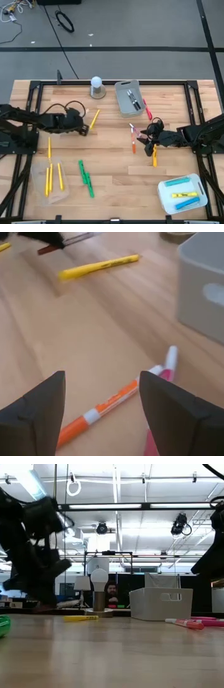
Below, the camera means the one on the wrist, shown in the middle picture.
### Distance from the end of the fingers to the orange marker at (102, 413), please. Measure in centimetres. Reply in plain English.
The orange marker at (102, 413) lies roughly 9.3 centimetres from the fingertips.

